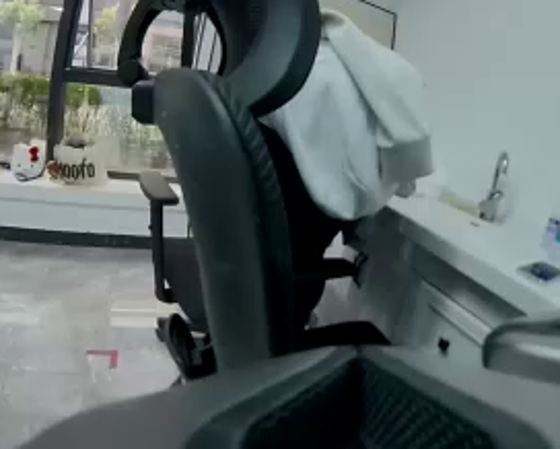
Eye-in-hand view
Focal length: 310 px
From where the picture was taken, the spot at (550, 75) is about 69.5 cm away.
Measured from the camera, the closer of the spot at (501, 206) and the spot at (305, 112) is the spot at (305, 112).
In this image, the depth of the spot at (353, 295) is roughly 103.3 cm.
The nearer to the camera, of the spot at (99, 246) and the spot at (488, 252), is the spot at (488, 252).
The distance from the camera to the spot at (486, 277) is 51.0 cm.
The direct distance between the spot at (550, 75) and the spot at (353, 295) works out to 101.2 cm.
